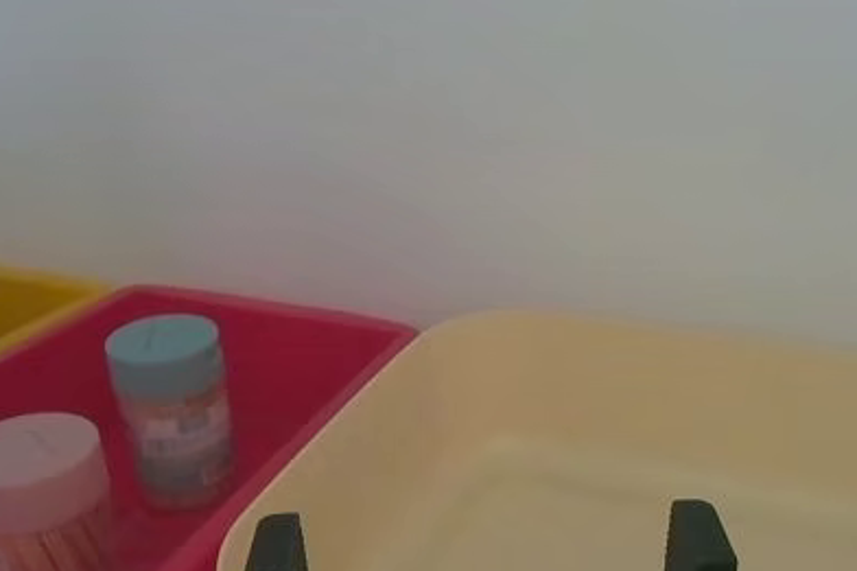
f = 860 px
The physical length of the blue-lidded jar at (165, 359) comes to roughly 88 mm.
The blue-lidded jar at (165, 359) sits 360 mm from the camera.
Edge to edge, the blue-lidded jar at (165, 359) spans 43 mm.
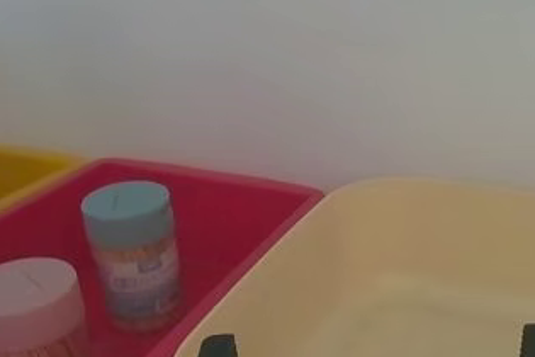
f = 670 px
The yellow bin at (4, 172) sits 488 mm from the camera.
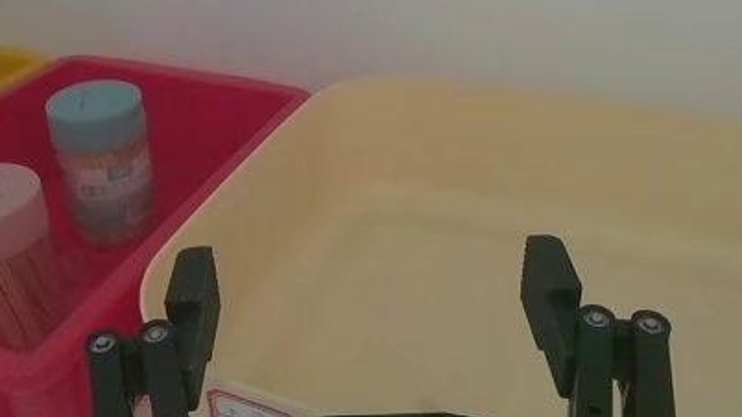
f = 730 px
The blue-lidded jar at (93, 117) sits 361 mm from the camera.
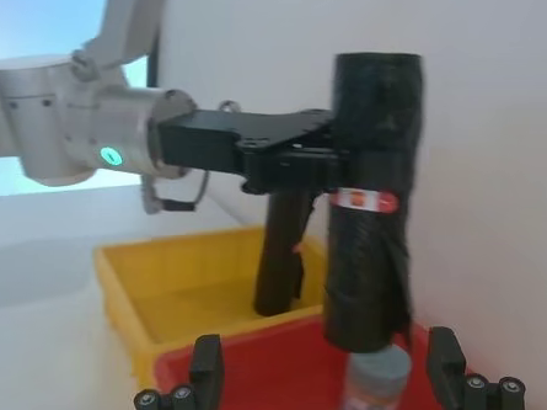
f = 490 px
The yellow bin at (178, 288) sits 539 mm from the camera.
